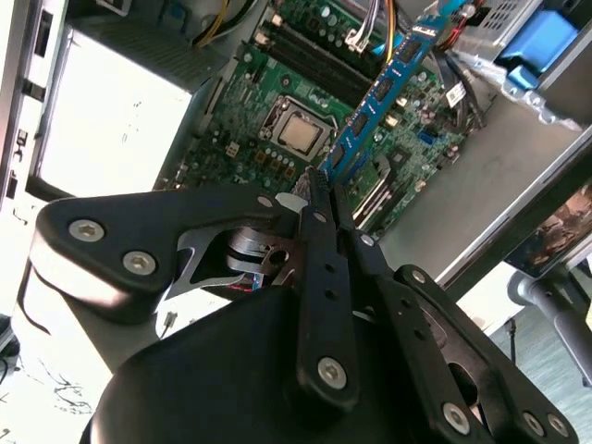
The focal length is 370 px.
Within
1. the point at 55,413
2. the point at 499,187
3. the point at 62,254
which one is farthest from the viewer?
the point at 55,413

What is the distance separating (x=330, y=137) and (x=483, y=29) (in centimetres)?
16.9

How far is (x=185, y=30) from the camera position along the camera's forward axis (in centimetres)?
34.7

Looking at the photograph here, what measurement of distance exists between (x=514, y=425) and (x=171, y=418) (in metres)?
0.072

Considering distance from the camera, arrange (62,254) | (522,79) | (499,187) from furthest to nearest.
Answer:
(499,187) > (522,79) > (62,254)

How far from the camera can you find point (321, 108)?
1.234 feet

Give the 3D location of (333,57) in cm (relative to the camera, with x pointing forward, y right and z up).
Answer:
(33.6, 3.5, 14.9)

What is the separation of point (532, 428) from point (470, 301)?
499 millimetres

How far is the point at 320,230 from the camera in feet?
0.389

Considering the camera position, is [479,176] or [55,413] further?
[55,413]

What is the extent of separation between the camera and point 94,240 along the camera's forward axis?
7.4cm

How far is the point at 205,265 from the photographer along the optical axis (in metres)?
0.111

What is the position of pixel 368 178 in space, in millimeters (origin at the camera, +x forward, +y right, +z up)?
(362, 73, 41)

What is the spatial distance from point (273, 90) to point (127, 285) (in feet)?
1.081

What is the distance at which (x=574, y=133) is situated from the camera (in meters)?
0.269

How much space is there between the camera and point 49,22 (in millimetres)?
205

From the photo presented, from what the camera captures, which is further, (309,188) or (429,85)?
(429,85)

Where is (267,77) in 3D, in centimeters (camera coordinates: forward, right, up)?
(36.1, -2.7, 14.0)

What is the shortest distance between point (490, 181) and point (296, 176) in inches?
7.71

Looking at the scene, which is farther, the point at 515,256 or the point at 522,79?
the point at 515,256

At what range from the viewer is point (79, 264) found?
0.069m

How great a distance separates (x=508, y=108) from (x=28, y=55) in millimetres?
387

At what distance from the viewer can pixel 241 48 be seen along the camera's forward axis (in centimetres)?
35.4
